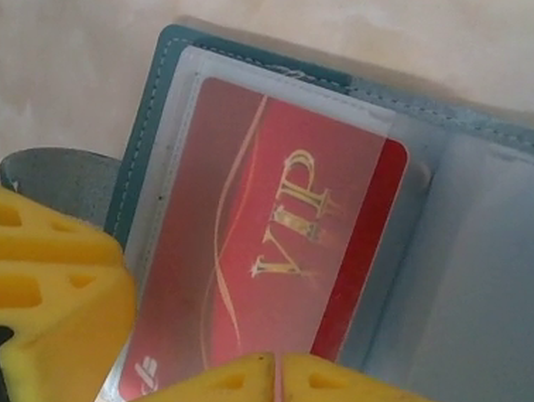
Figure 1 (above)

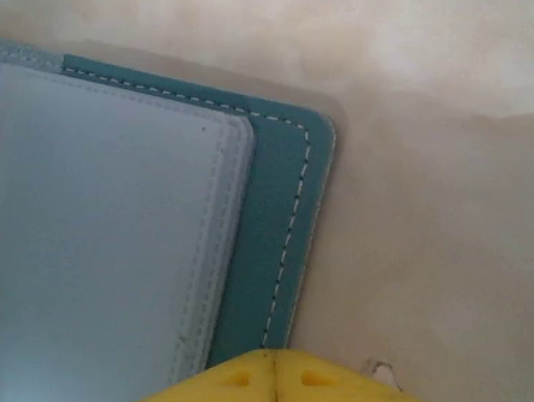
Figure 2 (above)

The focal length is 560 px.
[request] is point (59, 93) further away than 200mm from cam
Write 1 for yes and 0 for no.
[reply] 0
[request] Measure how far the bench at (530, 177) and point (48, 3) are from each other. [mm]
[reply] approx 102mm
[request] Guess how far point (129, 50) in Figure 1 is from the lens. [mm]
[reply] The depth is 162mm.
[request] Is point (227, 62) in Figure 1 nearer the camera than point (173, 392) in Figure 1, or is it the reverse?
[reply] Point (173, 392) in Figure 1.
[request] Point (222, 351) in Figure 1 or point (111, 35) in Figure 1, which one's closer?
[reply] Point (222, 351) in Figure 1 is closer.
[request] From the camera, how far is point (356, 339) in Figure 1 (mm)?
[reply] Approximately 111mm.
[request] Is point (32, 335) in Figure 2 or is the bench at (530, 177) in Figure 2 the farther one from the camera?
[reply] The more distant is point (32, 335) in Figure 2.
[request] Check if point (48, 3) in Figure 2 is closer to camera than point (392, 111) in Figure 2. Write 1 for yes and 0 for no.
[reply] 0
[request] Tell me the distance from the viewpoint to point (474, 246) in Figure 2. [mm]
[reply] The camera is 84mm from point (474, 246) in Figure 2.
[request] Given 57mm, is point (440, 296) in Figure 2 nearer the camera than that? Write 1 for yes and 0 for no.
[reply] 0
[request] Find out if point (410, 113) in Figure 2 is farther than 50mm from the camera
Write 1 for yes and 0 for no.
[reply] 1
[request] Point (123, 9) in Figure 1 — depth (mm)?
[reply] Close to 163mm.
